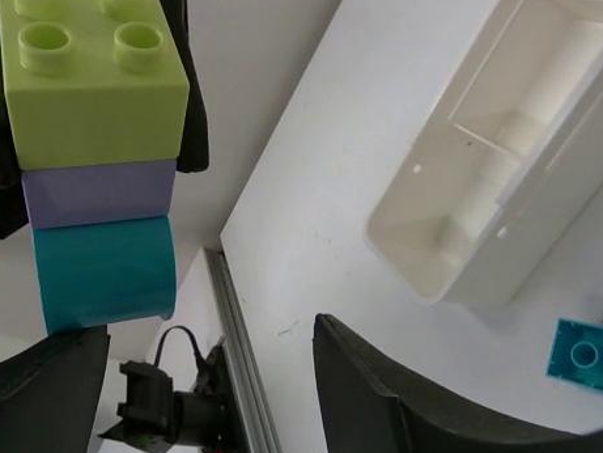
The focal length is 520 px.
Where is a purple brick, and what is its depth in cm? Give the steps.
Location: (76, 195)
Opposite edges: (27, 200), (171, 187)
Apparent size = sqrt((171 - 27)^2 + (200 - 187)^2) = 145 px
Real size ≈ 3.0 cm
Depth = focal length * real size / apparent size = 520 * 3.0 / 145 = 10.8 cm
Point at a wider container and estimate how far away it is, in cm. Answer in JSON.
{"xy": [533, 122], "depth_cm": 32.9}
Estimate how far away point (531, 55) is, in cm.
32.5
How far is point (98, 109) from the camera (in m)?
0.091
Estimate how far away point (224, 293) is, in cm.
72.2
